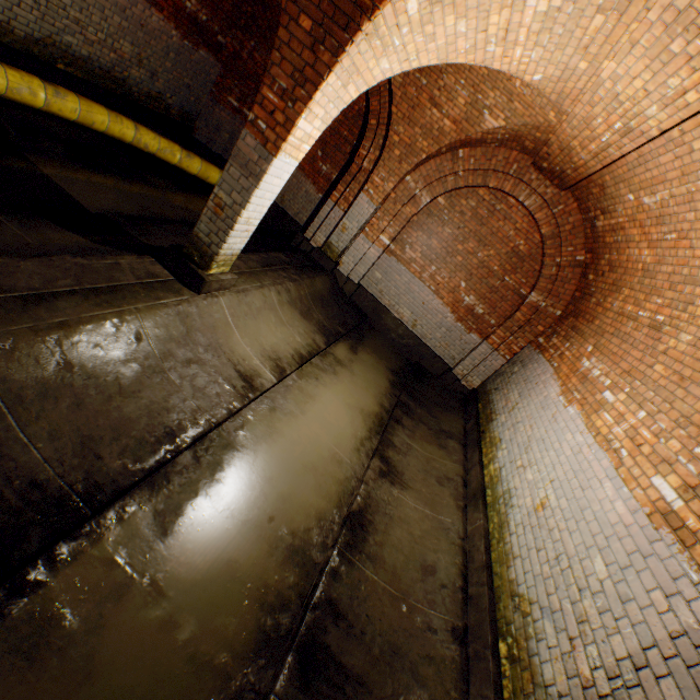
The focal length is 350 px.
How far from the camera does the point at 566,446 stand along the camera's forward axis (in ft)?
13.7

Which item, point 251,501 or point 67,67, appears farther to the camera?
point 67,67

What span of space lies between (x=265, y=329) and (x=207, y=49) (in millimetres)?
6963

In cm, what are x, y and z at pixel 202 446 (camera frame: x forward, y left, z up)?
(337, 141, -93)

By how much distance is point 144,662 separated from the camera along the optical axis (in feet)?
6.82

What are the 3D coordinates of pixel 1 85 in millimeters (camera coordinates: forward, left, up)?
(4660, 4638, 3517)

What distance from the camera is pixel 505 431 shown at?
5680 mm

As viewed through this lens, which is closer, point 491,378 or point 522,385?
point 522,385

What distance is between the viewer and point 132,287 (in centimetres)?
360

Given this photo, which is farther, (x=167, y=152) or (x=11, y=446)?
(x=167, y=152)

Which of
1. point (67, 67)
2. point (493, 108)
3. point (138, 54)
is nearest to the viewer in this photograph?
point (493, 108)

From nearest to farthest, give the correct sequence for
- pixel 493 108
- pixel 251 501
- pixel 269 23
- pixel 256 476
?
pixel 251 501 → pixel 256 476 → pixel 493 108 → pixel 269 23

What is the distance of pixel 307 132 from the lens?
3674 mm

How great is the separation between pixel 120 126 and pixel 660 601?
9.09 meters

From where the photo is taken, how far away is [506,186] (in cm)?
720

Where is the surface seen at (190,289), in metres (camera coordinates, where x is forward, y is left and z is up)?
(4.23, 1.92, 0.73)

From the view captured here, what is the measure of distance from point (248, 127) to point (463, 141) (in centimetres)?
469

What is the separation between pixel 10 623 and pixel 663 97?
5.82 metres

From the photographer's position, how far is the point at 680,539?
8.00 ft

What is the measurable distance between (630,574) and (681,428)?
1.36 meters

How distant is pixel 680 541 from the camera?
243 cm

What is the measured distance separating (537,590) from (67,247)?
18.6 feet

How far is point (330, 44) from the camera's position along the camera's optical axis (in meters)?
3.06
